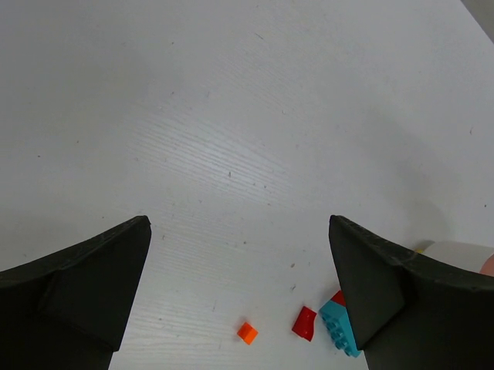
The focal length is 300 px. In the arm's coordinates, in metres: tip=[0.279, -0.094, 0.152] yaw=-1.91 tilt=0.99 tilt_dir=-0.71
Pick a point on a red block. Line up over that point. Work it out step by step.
Red block: pixel (302, 327)
Going straight down, the gripper lands at: (166, 207)
Offset right in the picture: about 0.155 m
Offset up in the picture: about -0.144 m
Picture right, in the arm's axes = (cos(yaw), sin(yaw)) = (cos(-1.91), sin(-1.91)) = (-0.333, -0.943)
Picture up, in the arm's axes = (-sin(yaw), cos(yaw)) = (0.943, -0.333)
Move = offset right * picture right + offset up * picture up = 0.155 * (-0.333, -0.943) + (-0.144) * (0.943, -0.333) = (-0.187, -0.098) m
New position = tip + move = (0.279, -0.094) + (-0.187, -0.098) = (0.092, -0.192) m
Distance to move = sqrt((-0.187)^2 + (-0.098)^2) = 0.211 m
Lined up already (within 0.02 m)? 0.211 >= 0.02, so no
